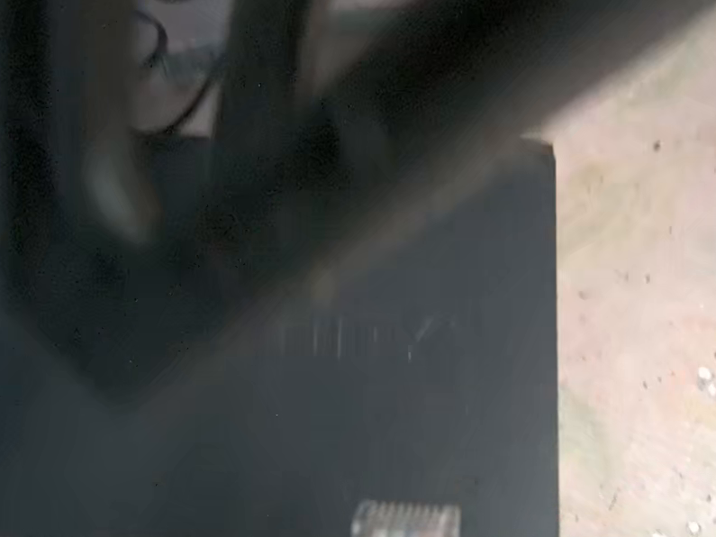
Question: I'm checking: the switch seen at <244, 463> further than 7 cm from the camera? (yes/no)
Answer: yes

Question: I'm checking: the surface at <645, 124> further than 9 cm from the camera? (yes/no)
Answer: yes

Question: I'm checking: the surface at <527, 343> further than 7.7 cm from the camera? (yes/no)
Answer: yes

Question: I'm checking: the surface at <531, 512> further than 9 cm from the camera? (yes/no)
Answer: yes

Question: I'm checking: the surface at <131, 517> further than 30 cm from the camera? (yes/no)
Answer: no

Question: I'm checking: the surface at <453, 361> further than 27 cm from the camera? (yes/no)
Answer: no

